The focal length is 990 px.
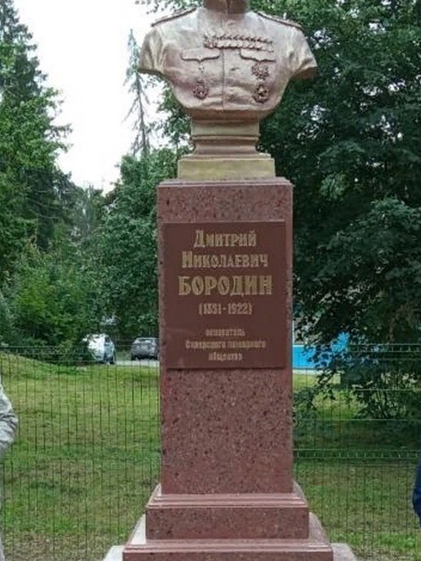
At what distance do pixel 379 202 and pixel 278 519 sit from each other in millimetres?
8840

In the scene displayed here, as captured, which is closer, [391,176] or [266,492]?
[266,492]

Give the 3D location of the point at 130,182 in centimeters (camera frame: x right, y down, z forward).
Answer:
(-162, -193, 2029)

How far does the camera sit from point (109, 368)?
26.7 ft

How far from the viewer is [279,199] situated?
14.5ft

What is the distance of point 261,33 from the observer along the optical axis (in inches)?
188

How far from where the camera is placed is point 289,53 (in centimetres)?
476

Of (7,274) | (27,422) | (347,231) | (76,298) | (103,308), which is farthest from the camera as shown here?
(76,298)

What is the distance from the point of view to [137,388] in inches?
316

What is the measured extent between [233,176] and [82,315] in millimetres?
20179

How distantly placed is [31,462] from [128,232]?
26.9 ft

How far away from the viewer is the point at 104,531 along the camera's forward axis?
876cm

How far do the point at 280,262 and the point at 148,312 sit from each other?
14.0 meters

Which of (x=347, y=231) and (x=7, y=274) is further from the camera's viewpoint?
(x=7, y=274)

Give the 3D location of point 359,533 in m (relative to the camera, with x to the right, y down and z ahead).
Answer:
(1.32, 2.24, 8.54)

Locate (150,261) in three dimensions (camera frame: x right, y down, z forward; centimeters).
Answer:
(-103, -31, 1704)

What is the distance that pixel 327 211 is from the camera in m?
14.2

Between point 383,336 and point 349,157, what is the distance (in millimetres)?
2345

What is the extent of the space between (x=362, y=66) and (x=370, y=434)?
19.6 ft

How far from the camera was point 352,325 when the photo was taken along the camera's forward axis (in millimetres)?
14105

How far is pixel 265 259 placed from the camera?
442 centimetres

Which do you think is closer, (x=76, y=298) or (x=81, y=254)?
(x=76, y=298)

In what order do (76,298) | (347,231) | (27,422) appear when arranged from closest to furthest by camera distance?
1. (27,422)
2. (347,231)
3. (76,298)
